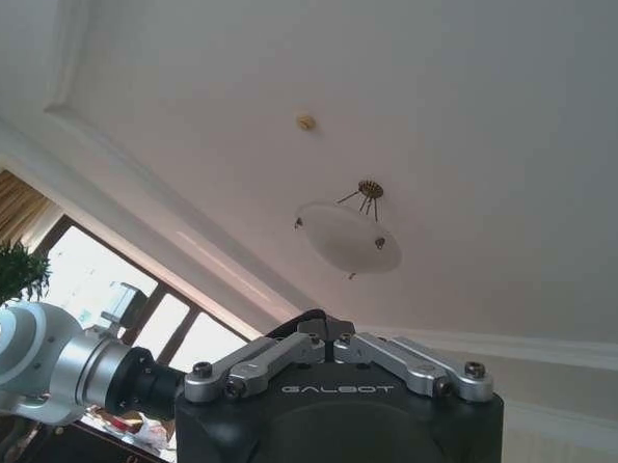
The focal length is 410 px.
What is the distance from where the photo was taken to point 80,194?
3.13 metres

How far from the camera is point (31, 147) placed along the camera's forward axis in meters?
2.93

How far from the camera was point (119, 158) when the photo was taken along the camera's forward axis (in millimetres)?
2699

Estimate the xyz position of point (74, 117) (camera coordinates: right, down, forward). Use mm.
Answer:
(-1470, -714, 2516)

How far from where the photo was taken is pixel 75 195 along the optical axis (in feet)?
10.22

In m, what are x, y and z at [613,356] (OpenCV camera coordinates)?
(1.509, 0.621, 2.015)

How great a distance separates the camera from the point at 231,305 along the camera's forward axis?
3.76 metres

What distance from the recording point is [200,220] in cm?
299.8

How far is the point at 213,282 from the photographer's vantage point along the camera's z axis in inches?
144.61

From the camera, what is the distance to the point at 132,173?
9.021 feet

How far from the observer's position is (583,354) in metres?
2.11
